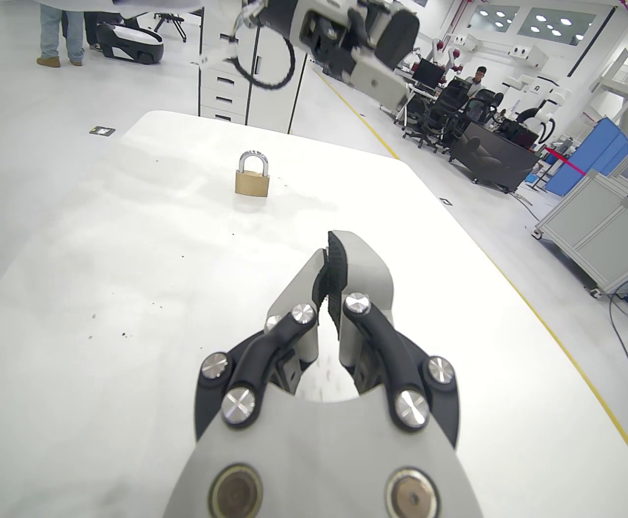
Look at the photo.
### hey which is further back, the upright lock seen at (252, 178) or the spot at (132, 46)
spot at (132, 46)

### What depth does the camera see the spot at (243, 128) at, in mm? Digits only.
505

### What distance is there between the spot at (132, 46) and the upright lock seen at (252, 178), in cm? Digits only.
353

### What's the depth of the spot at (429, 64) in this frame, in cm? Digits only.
418

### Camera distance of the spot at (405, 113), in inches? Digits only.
168

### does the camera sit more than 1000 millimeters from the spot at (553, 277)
Yes.

